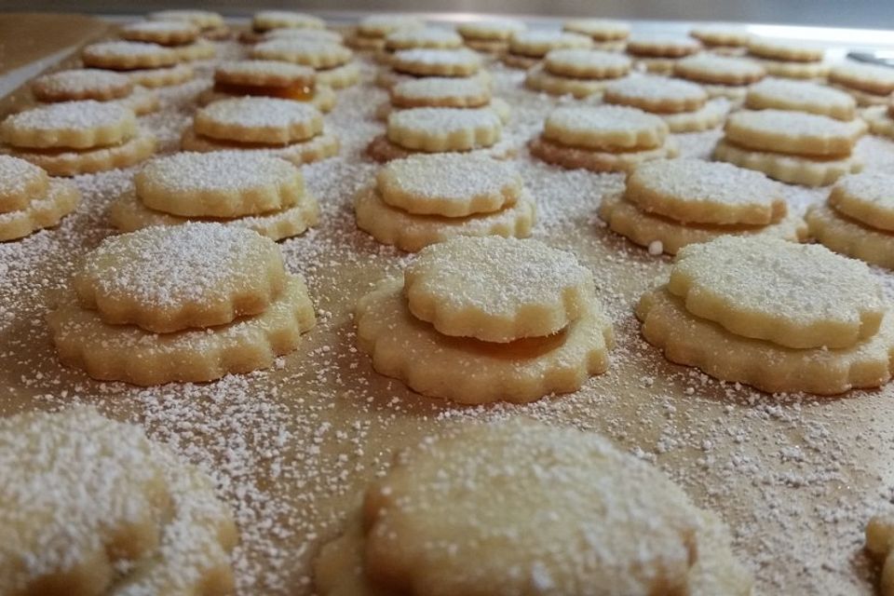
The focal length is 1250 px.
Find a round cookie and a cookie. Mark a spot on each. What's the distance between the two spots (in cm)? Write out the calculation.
Round cookie: at (779, 291), depth ≈ 24.3 cm
Cookie: at (478, 356), depth ≈ 23.2 cm
Difference in the image plane ≈ 6.0 cm
Depth difference = 24.3 - 23.2 = 1.1 cm
Straight-line distance = sqrt(difference in the image plane^2 + depth difference^2) = sqrt(6.0^2 + 1.1^2) = 6.1 cm
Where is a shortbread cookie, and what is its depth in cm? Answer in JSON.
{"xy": [181, 346], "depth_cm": 23.2}
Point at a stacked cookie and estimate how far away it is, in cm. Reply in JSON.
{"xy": [181, 305], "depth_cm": 23.3}
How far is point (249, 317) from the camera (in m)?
0.242
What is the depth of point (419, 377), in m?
0.231
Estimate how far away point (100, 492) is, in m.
0.188
